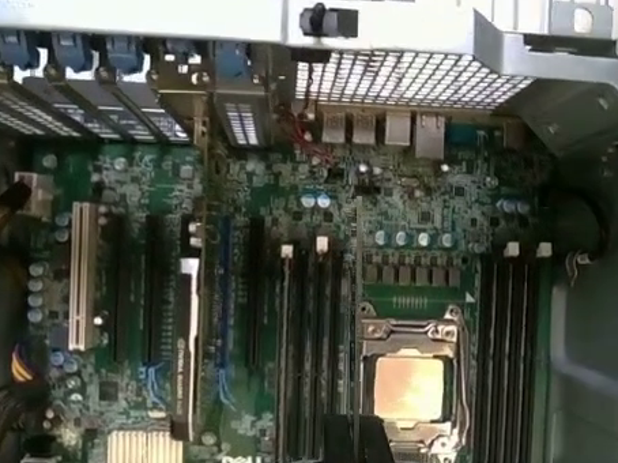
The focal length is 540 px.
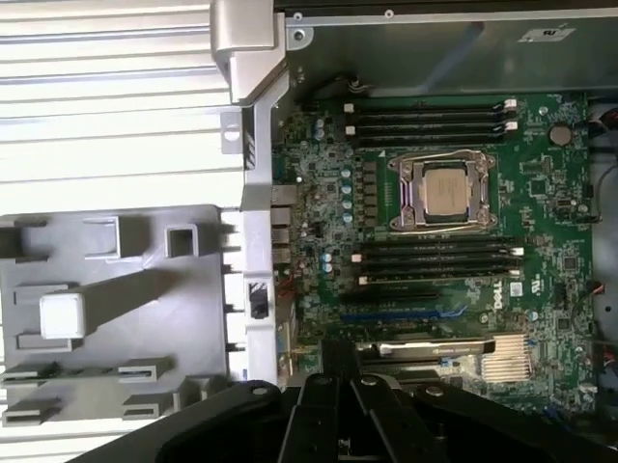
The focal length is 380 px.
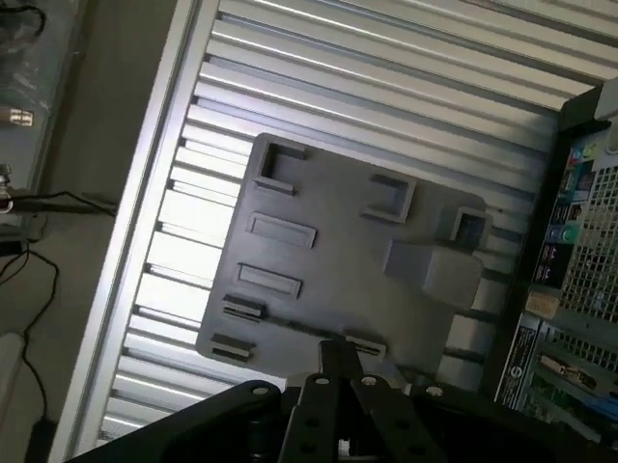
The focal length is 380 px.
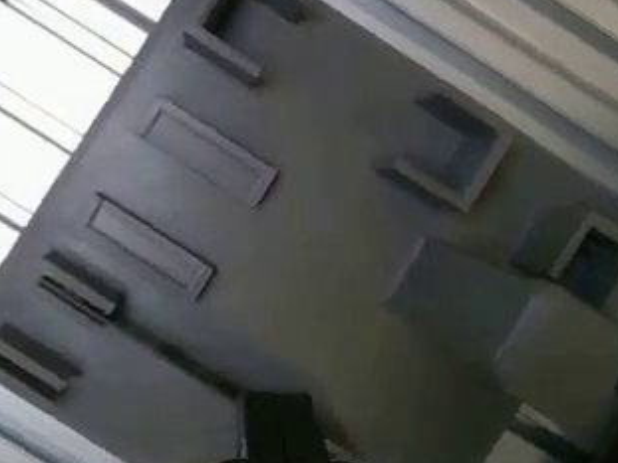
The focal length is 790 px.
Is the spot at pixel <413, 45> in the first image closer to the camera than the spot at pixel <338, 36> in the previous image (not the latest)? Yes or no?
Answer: Yes
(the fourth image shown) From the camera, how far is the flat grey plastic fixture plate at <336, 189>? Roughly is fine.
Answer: 329 millimetres
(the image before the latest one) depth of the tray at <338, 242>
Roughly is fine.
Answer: 338 millimetres
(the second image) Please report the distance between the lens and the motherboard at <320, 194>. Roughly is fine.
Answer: 356 millimetres
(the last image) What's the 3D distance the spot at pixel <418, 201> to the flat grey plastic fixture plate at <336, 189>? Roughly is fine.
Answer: 35 millimetres
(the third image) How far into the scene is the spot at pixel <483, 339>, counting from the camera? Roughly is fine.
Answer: 352 millimetres
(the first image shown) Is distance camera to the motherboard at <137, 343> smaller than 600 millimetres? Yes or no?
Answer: Yes
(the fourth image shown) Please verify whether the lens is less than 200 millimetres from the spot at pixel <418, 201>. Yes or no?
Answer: No
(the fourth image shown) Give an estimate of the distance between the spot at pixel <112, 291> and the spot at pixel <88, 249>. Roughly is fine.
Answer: 20 millimetres
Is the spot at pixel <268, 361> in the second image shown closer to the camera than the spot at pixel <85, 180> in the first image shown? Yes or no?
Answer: Yes
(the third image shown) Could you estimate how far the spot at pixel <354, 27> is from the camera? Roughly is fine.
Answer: 348 millimetres
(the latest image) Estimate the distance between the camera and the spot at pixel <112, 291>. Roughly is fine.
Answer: 317 millimetres
